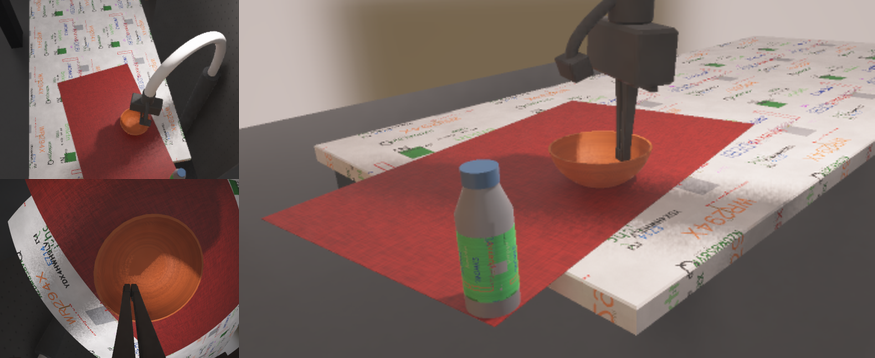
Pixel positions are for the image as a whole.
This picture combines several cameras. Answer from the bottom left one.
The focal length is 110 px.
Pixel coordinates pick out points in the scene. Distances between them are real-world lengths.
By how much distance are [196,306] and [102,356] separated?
0.929 feet

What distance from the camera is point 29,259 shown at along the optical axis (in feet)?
0.477

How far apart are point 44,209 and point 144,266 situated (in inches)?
6.90

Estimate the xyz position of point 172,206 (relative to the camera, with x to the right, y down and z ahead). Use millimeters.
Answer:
(76, -88, 125)

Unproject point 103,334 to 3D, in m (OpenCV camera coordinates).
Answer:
(-0.035, 0.142, 0.202)

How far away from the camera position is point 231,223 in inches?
4.93

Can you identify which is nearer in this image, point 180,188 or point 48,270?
point 180,188

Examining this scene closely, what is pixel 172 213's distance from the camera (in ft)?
0.419

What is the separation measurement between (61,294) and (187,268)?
0.670 ft

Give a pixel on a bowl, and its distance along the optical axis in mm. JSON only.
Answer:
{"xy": [149, 265], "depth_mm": 148}

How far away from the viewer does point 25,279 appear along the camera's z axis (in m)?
0.387

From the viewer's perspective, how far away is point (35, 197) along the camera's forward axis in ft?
0.363

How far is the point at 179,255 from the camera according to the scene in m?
0.132

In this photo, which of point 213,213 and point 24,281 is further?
point 24,281

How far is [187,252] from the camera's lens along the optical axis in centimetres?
12.0

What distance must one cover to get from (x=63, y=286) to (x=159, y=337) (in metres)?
0.239

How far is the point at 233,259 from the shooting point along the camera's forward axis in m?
0.152

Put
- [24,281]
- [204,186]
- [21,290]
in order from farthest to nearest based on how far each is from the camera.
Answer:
[24,281] → [21,290] → [204,186]
